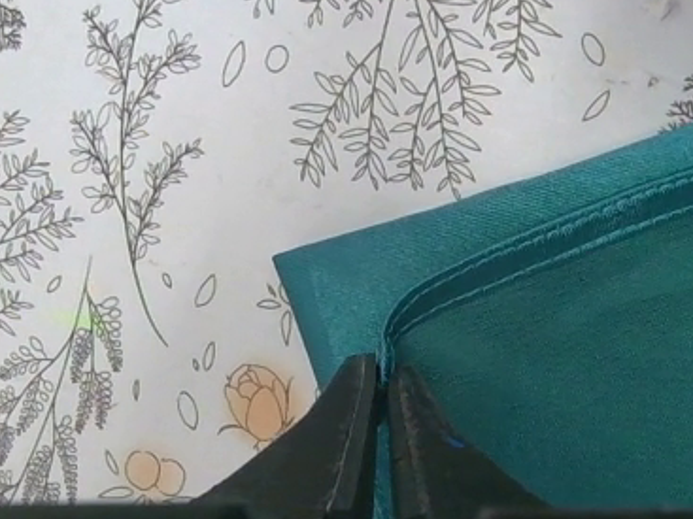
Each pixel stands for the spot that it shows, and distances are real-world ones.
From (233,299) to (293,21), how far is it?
0.223ft

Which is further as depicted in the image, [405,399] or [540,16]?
[540,16]

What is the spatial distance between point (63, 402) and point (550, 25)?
15.5cm

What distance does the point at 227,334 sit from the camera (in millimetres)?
185

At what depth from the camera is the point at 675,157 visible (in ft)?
0.494

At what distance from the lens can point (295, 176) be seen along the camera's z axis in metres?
0.179

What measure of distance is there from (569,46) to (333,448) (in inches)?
4.21

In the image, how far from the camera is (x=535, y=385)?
162 mm

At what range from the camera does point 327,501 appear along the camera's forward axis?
7.9 cm

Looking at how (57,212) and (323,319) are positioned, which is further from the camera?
(57,212)

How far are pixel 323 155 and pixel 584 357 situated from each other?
0.248ft

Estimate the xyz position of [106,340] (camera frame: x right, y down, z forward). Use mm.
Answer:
(-62, 21, 196)

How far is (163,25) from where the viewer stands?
189 mm

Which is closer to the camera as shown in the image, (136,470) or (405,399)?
(405,399)

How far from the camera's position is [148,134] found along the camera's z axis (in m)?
0.191

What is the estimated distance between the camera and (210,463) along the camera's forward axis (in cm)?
18.8

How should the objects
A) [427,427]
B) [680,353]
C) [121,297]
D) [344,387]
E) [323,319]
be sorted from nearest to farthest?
[427,427] < [344,387] < [680,353] < [323,319] < [121,297]

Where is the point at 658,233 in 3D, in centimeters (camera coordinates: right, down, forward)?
(6.6, -0.6, 15.4)

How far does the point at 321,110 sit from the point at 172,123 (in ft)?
0.129

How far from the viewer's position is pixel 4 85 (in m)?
0.204

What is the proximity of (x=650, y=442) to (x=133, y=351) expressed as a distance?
0.419ft

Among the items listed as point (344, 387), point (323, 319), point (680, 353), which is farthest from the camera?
point (323, 319)

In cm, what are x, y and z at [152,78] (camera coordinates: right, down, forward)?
(-4.8, -4.5, 19.0)
